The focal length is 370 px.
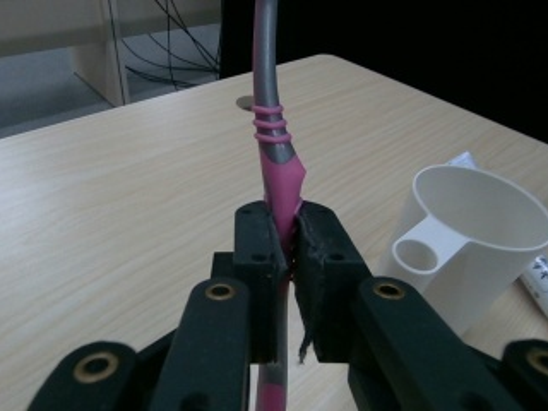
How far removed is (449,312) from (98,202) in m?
0.281

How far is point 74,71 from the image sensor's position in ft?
6.419

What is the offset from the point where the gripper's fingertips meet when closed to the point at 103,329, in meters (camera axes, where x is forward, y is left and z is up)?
(0.117, 0.112, -0.072)

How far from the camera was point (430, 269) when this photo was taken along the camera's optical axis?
180 millimetres

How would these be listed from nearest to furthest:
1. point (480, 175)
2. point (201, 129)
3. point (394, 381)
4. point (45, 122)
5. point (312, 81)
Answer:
point (394, 381) < point (480, 175) < point (201, 129) < point (312, 81) < point (45, 122)

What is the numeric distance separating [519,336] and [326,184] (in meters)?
0.198

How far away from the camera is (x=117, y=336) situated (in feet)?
0.750

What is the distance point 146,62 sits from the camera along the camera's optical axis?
78.47 inches

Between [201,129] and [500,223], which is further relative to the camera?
[201,129]

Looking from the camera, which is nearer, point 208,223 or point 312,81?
point 208,223

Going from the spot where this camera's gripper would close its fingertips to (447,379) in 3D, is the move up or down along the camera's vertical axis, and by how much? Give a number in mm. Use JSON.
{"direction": "down", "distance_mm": 16}

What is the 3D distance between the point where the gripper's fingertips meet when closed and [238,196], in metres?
0.237

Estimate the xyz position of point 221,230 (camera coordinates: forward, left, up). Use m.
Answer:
(0.311, 0.044, -0.021)

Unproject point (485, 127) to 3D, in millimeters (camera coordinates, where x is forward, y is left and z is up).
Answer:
(519, -285, 106)

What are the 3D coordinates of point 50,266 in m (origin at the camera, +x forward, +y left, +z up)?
(0.261, 0.163, -0.044)

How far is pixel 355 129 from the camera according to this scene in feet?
1.552

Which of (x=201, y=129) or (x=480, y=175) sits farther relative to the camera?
(x=201, y=129)

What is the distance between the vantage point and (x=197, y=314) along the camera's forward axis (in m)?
0.064

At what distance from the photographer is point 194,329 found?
0.197ft

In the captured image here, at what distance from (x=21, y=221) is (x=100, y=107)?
1.635 meters

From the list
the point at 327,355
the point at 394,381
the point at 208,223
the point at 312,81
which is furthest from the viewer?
the point at 312,81

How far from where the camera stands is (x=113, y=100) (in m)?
1.687

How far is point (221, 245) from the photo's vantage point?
0.298 metres

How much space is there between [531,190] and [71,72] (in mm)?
2185

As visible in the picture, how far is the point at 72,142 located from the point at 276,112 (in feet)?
1.178

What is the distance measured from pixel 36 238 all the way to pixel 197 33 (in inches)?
78.92

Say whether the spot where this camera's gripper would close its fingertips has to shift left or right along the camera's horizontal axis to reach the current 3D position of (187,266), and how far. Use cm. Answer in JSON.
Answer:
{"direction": "left", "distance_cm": 6.8}
